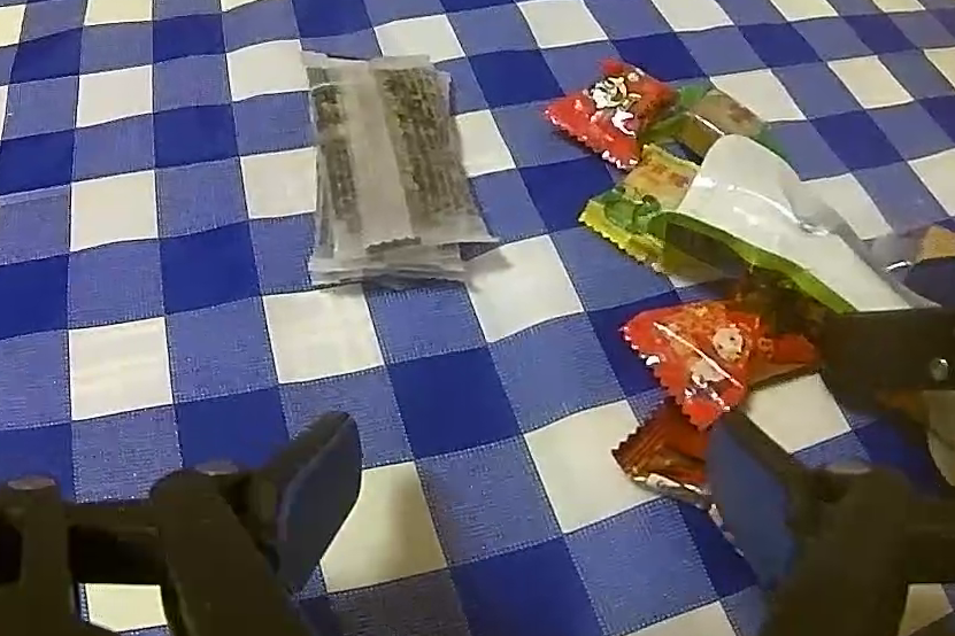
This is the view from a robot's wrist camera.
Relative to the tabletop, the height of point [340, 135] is two centimetres.
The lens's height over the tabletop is nineteen centimetres.
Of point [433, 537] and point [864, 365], point [864, 365] is higher.
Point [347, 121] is two centimetres above the tabletop.
